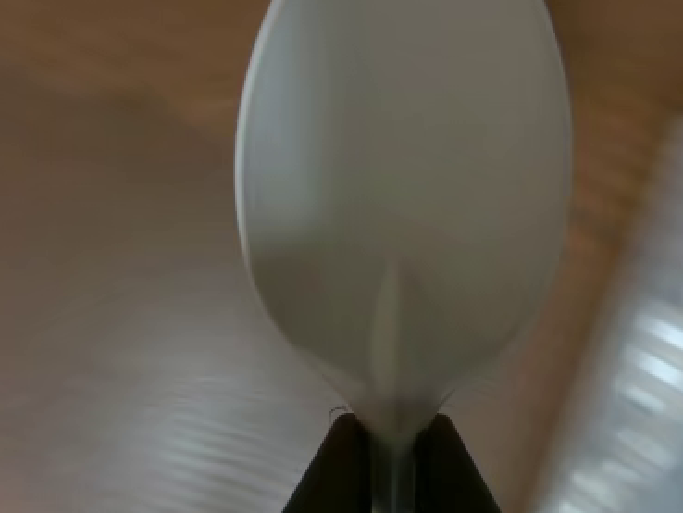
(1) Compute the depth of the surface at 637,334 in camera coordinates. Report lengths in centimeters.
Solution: Looks like 26.4 cm.
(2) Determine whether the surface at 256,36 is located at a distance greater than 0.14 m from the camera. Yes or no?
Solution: Yes
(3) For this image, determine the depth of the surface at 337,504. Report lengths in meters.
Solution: That's 0.066 m.
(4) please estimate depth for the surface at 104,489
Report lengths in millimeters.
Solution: I'd estimate 264 mm.
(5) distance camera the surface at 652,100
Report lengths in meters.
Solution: 0.253 m, roughly.
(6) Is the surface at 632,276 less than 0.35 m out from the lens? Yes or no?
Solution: Yes
